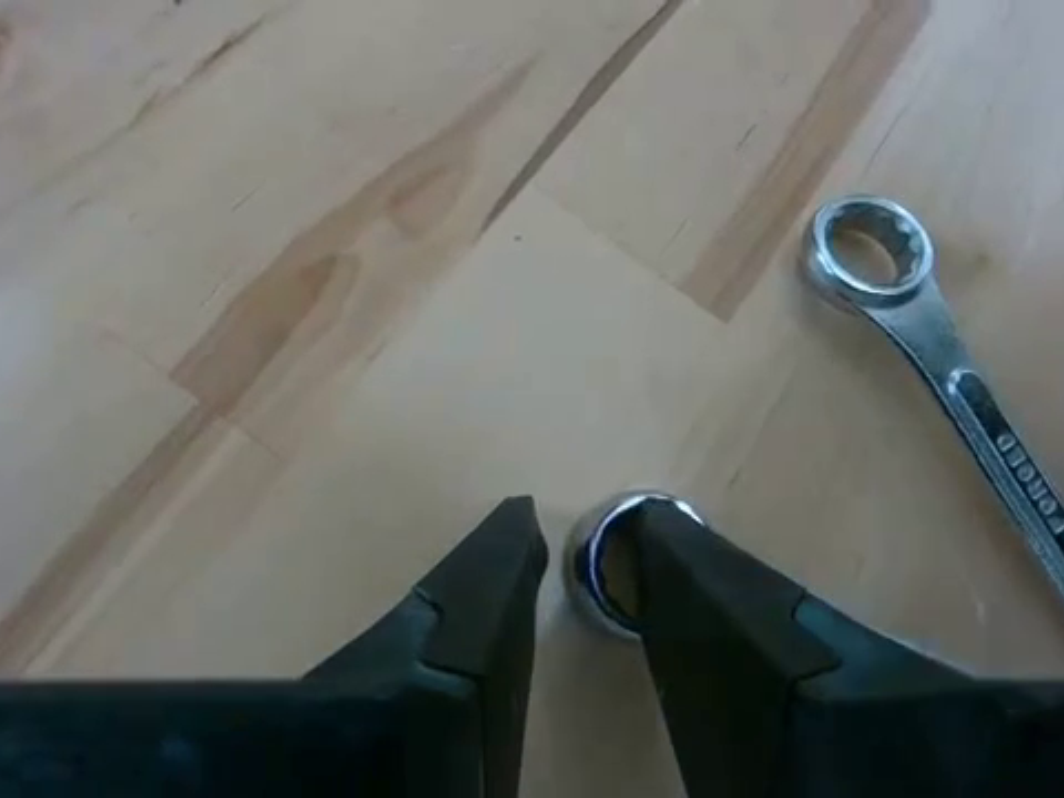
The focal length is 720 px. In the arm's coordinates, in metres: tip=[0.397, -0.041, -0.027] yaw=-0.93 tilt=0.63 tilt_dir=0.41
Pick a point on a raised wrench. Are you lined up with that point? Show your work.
Raised wrench: pixel (630, 550)
Going straight down, the gripper lands at: (577, 534)
Error right in the image ≈ 0.005 m
Error up in the image ≈ -0.004 m
Image right, in the arm's axes = (cos(yaw), sin(yaw)) = (cos(-0.93), sin(-0.93)) = (0.598, -0.802)
Image up, in the arm's axes = (-sin(yaw), cos(yaw)) = (0.802, 0.598)
Move = error right × image right + error up × image up = 0.005 × (0.598, -0.802) + (-0.004) × (0.802, 0.598) = (0.000, -0.006) m
Target = tip + move = (0.397, -0.041) + (0.000, -0.006) = (0.397, -0.047) m
Length of the move = √(0.000² + (-0.006)²) = 0.006 m
Lined up (within 0.02 m)? 0.006 < 0.02, so yes
